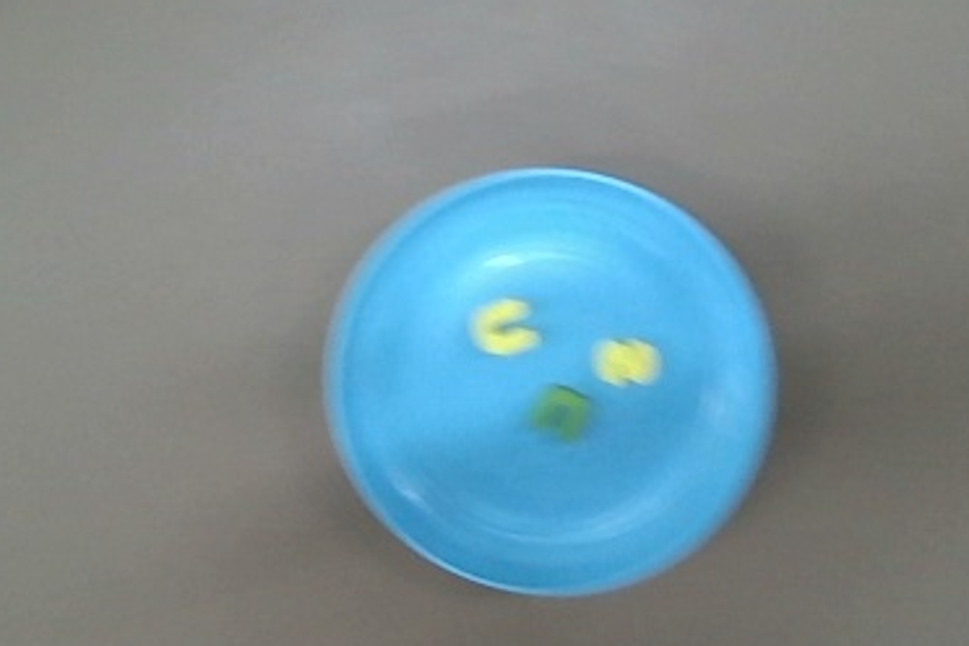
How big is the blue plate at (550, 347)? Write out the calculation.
Real size ~ 20.1 cm
Opposite edges: (326, 381), (774, 381)
Size in the image = 774 - 326 = 448 px
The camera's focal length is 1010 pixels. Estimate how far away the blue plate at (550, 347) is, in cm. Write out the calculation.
Depth = focal length * real size / size in the image = 1010 * 20.1 / 448 = 45.3 cm
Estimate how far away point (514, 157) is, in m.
0.464
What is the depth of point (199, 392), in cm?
49.0
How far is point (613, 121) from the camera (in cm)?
46.0
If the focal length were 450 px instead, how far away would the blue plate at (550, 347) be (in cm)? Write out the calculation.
Depth = focal length * real size / size in the image = 450 * 20.1 / 448 = 20.2 cm
